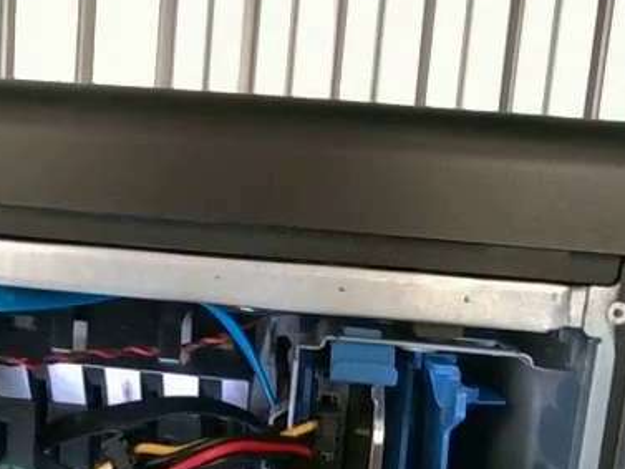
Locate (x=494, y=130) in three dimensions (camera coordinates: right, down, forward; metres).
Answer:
(0.041, -0.023, 0.154)

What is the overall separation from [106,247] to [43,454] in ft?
0.402

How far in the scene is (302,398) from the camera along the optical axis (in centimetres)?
16.8

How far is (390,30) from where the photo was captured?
12.72 inches

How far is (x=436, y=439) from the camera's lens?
7.63 inches

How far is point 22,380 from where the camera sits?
222 mm

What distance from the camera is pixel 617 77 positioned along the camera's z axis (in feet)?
1.068

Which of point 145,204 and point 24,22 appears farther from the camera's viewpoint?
point 24,22

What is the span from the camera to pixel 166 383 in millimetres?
220

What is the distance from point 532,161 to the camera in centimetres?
15.1

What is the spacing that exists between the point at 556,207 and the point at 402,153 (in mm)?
36

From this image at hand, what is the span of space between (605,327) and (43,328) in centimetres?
17.2

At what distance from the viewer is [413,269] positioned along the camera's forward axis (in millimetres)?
151

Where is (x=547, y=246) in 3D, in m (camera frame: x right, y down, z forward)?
(0.051, 0.003, 0.149)

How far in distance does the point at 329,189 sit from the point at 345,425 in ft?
0.210

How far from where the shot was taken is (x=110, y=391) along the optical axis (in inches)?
8.76

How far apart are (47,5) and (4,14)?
0.072 feet

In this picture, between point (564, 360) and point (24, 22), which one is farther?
point (24, 22)

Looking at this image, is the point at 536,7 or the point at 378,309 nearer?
the point at 378,309

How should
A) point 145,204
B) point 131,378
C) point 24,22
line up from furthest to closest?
1. point 24,22
2. point 131,378
3. point 145,204

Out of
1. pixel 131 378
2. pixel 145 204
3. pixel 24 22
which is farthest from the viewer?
pixel 24 22

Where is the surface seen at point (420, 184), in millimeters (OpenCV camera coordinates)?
(24, -11, 149)

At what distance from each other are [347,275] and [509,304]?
0.037 metres
